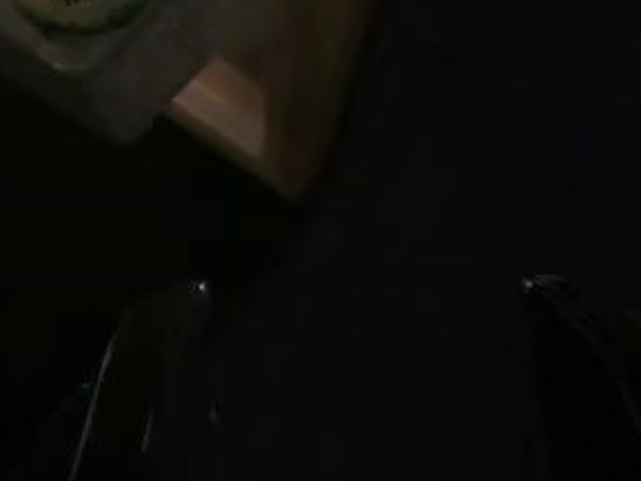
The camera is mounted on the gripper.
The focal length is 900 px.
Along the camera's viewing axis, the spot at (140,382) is 9 cm out.
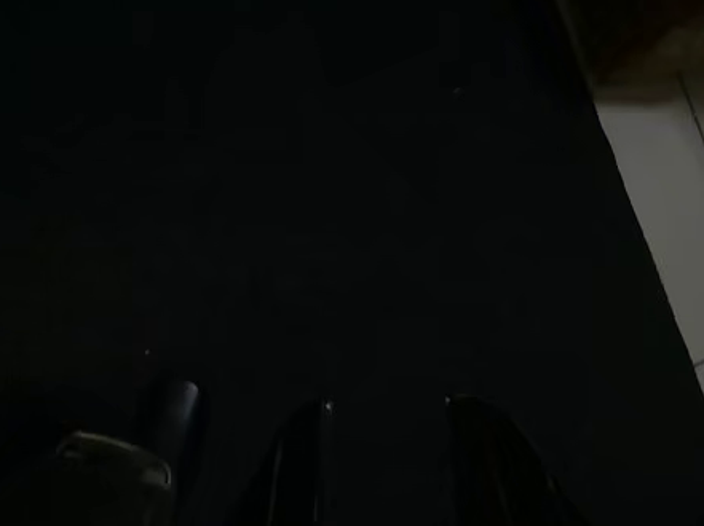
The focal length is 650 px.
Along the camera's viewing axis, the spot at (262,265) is 59 cm out.
